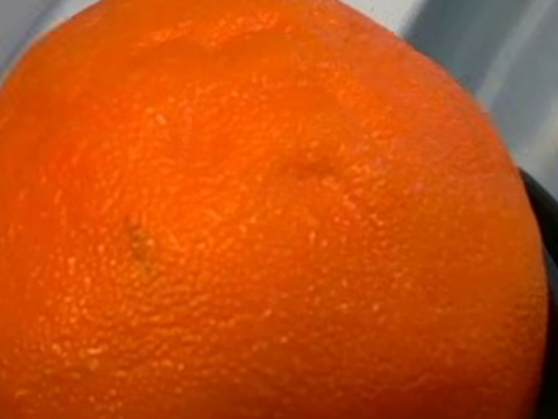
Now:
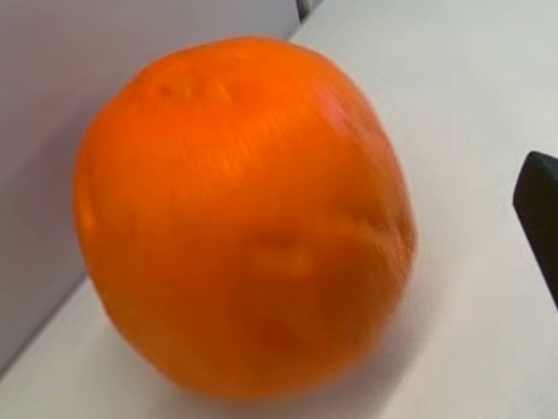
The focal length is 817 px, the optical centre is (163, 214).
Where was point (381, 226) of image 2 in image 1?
moved
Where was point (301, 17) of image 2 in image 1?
out of view
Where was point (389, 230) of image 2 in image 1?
moved
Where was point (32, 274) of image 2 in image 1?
out of view
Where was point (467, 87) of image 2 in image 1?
out of view
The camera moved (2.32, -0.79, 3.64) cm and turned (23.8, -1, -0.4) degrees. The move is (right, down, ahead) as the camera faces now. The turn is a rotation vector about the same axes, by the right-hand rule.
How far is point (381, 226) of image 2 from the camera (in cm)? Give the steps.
In image 1: it moved, so can't triangulate
Depth ≈ 16.5 cm
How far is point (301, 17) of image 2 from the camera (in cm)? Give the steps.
In image 1: out of view, so can't triangulate
Depth ≈ 28.6 cm
